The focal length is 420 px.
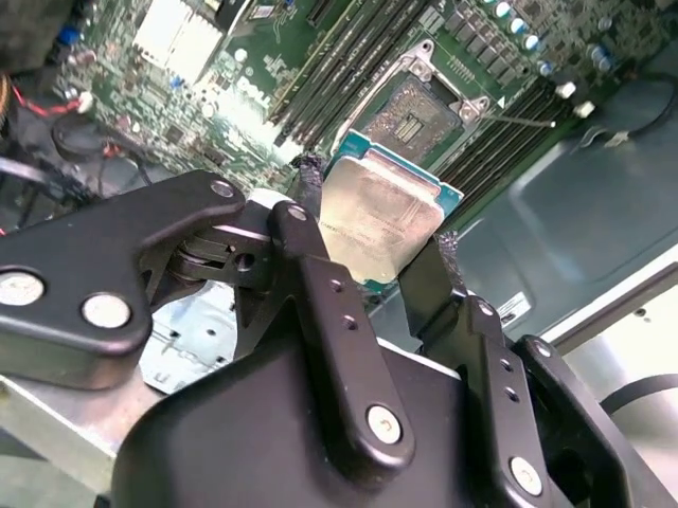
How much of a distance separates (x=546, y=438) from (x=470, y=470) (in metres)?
0.04

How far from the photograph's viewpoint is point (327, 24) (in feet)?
0.88

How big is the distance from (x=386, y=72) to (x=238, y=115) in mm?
109

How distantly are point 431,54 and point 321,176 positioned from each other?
0.612 feet

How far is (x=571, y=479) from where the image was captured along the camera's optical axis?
3.51 inches

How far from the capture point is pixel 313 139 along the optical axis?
307 millimetres

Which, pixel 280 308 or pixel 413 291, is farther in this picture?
pixel 413 291

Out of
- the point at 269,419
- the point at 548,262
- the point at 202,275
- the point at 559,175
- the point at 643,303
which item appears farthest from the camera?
the point at 559,175

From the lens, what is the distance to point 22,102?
264 mm

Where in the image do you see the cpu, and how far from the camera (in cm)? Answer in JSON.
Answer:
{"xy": [375, 218], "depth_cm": 14.3}

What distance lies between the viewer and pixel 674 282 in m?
0.19

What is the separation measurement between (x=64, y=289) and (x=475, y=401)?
74 millimetres

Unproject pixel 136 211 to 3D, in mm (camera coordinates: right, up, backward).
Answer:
(-39, 8, -81)

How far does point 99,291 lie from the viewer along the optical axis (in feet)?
0.20

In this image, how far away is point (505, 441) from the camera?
71 mm

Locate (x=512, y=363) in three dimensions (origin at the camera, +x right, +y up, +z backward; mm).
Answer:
(40, -25, -95)

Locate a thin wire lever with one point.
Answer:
(523,121)

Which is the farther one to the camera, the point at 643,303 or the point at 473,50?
the point at 473,50

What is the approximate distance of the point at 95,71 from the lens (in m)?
0.29
